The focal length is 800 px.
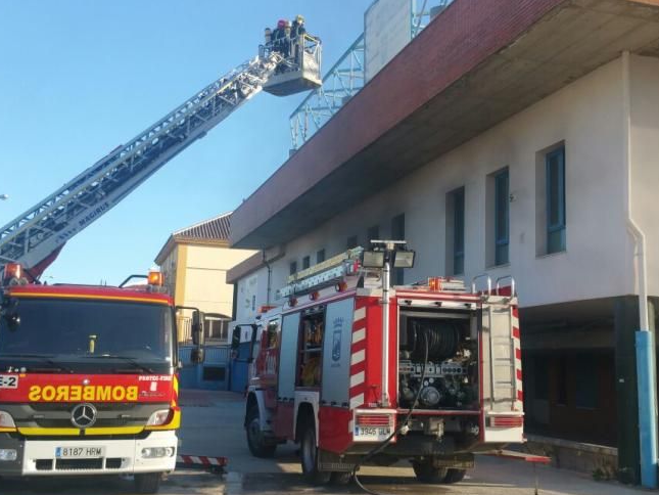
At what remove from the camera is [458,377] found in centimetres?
1061

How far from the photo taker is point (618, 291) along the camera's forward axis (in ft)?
40.2

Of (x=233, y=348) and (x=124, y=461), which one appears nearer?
(x=124, y=461)

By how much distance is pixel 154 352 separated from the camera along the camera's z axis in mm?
9515

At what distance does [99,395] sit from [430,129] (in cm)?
997

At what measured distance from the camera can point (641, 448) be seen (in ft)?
37.9

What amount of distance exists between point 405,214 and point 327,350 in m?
10.5

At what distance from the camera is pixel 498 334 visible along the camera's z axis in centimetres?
1037

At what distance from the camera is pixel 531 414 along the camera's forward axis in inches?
873

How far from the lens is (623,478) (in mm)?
11783

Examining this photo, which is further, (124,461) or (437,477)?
(437,477)

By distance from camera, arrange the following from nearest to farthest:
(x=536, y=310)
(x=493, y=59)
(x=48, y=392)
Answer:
(x=48, y=392), (x=493, y=59), (x=536, y=310)

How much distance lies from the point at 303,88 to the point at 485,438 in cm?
2391

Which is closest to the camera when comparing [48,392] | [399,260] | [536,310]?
[48,392]

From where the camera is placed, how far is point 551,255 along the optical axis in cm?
1407

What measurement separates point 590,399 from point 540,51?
10.2 metres

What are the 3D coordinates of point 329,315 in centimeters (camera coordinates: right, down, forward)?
(0, 93, 1101)

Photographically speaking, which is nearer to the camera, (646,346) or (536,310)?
(646,346)

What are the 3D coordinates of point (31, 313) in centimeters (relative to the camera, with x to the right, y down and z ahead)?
(-345, 76, 941)

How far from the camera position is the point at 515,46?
40.3 ft

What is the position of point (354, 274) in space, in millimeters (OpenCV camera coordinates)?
(331, 362, 10774)

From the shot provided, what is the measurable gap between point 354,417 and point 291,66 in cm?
2401

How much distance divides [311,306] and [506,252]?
5855mm
